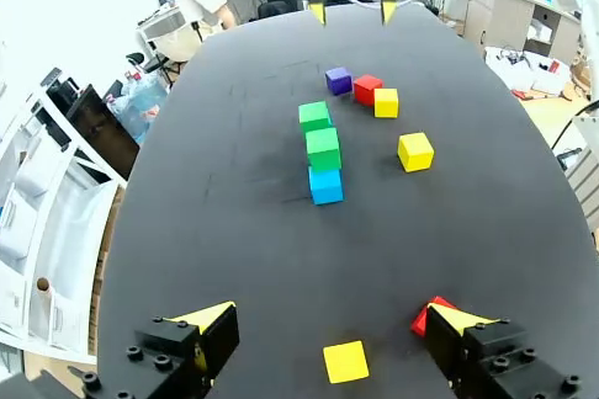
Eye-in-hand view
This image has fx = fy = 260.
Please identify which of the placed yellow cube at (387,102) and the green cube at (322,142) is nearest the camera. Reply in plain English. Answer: Weighing the placed yellow cube at (387,102) against the green cube at (322,142) for camera distance, the nearer is the green cube.
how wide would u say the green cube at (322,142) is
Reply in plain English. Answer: The breadth of the green cube at (322,142) is about 3.0 centimetres.
